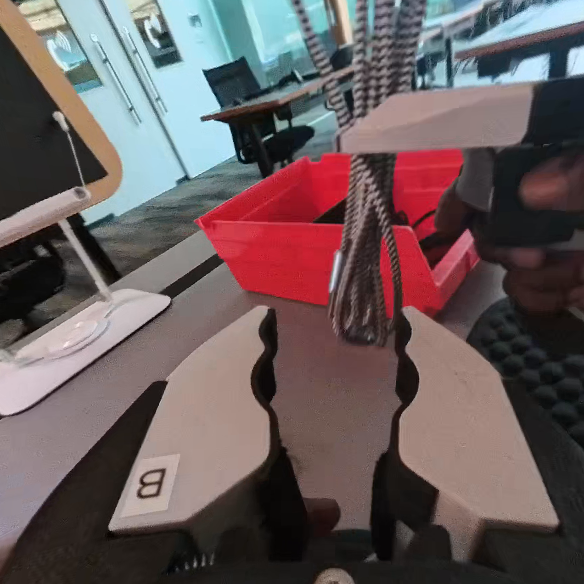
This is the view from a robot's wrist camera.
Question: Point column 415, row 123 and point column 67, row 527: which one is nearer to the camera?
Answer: Point column 67, row 527.

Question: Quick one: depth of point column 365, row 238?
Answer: 5.5 inches.

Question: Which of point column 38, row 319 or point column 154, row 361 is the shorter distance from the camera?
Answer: Point column 154, row 361.

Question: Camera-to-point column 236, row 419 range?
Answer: 3.2 inches.

